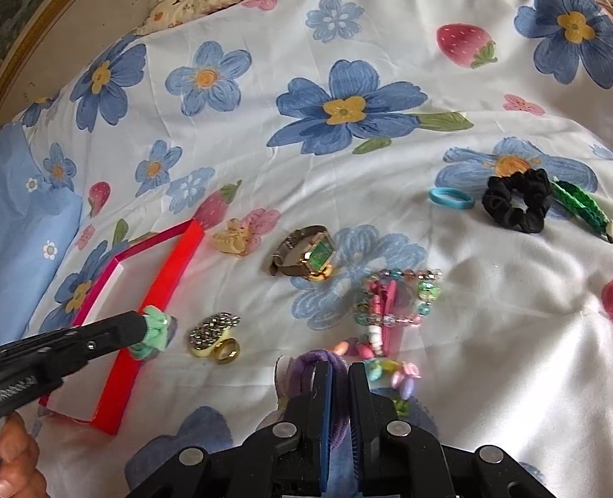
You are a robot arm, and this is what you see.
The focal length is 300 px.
- Report the depth value at the point at (348, 188).
A) 15.3 cm B) 32.5 cm C) 3.4 cm D) 7.2 cm
- B
- What's the camera's distance to the point at (322, 341)?
A) 20.0 cm B) 9.6 cm
- A
- depth from camera for the point at (460, 158)
A) 30.9 cm B) 46.2 cm C) 20.7 cm D) 13.8 cm
- A
- closest to cam between the point at (441, 383) and the point at (487, 394)?
A) the point at (441, 383) B) the point at (487, 394)
- B
- Camera-to-point at (110, 133) range?
A) 32.7 cm B) 59.8 cm
- B
- Please give distance of the point at (322, 341) from the point at (128, 208).
A) 226.4 cm B) 115.6 cm C) 59.0 cm D) 30.1 cm
- C
